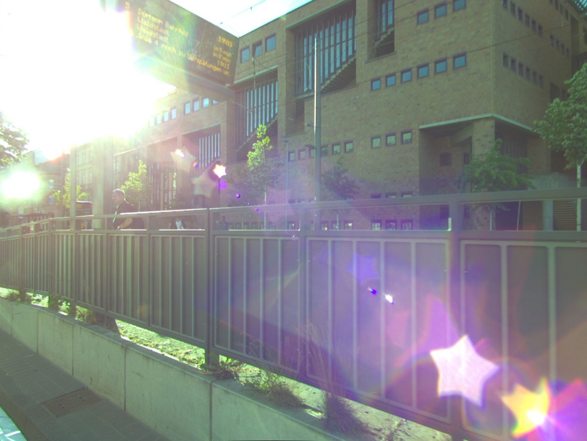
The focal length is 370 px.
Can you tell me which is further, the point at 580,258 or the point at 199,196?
the point at 199,196

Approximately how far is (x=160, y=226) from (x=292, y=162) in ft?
104

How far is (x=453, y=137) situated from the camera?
28244 mm

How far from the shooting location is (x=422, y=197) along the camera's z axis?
27.0 metres

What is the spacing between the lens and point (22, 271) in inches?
180

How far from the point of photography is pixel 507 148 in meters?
27.9

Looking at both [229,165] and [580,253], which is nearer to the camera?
[580,253]

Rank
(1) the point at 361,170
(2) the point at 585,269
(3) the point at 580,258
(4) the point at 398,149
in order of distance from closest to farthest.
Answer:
(2) the point at 585,269
(3) the point at 580,258
(4) the point at 398,149
(1) the point at 361,170

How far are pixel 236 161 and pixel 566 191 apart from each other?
2937 cm

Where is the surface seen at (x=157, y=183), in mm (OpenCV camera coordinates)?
(-19551, -5099, 51493)

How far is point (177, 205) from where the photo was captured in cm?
244

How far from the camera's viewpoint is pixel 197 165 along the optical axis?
161 ft

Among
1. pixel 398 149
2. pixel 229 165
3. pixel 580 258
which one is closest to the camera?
pixel 580 258

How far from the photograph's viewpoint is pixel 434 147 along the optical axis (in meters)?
29.3

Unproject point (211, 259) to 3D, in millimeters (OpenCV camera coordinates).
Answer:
(-3786, 1751, 16708)

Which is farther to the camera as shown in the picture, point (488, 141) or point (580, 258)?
point (488, 141)

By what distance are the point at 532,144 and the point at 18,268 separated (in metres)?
34.2

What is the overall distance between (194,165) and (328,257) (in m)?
35.4

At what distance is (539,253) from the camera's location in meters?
12.0

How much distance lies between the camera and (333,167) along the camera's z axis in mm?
31013

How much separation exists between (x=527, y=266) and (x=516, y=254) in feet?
7.60

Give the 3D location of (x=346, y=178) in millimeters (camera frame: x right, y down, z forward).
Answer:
(3796, -2945, 26842)

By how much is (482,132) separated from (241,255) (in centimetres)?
1814
